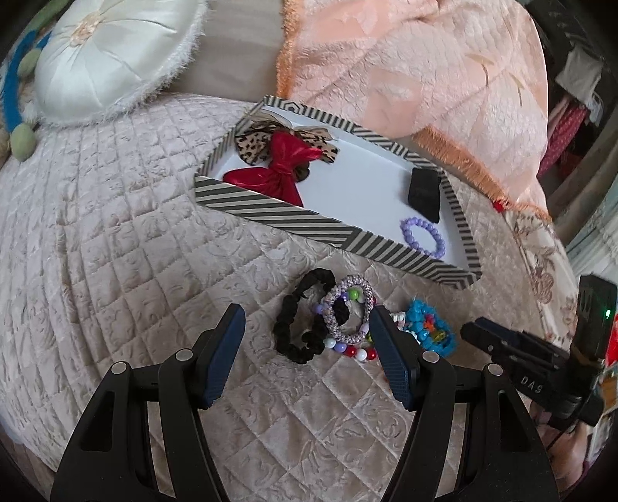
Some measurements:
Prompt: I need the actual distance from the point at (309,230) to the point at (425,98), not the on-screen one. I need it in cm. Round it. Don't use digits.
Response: Thirty-six centimetres.

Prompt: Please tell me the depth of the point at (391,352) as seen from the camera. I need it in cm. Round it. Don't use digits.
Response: Eight centimetres.

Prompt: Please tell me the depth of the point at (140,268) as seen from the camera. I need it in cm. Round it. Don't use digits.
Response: Sixteen centimetres.

